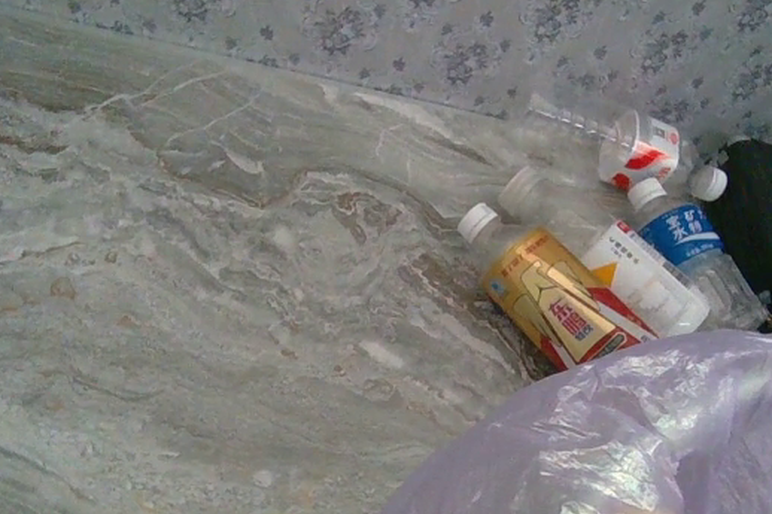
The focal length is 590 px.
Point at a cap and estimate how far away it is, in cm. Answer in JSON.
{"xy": [480, 215], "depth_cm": 43.9}
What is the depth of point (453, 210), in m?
0.492
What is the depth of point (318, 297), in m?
0.410
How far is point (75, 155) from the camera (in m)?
0.392
